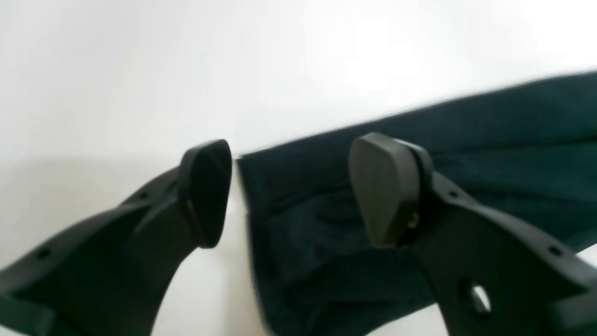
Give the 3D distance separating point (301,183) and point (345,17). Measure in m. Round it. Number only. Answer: 0.13
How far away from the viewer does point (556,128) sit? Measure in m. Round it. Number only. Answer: 0.19
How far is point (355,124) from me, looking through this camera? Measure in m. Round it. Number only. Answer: 0.20
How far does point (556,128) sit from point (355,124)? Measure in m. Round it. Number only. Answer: 0.15
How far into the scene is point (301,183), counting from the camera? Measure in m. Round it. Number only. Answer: 0.18
